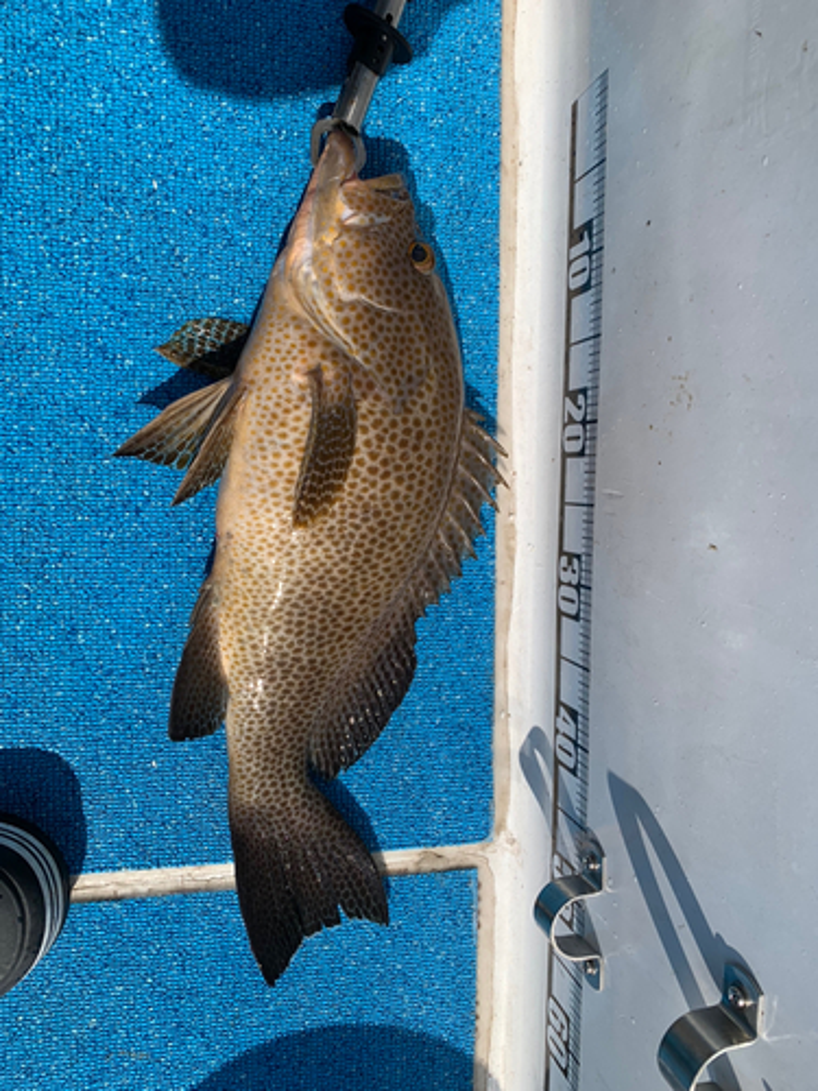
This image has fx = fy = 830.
The camera sees the fish at (319, 529) at a depth of 49 centimetres.
Along its longest axis, the fish at (319, 529) measures 51 centimetres.
At its longest, the metal clamp at (566, 900) measures roughly 10 centimetres.
The estimated depth of the metal clamp at (566, 900) from the camera is 52 centimetres.
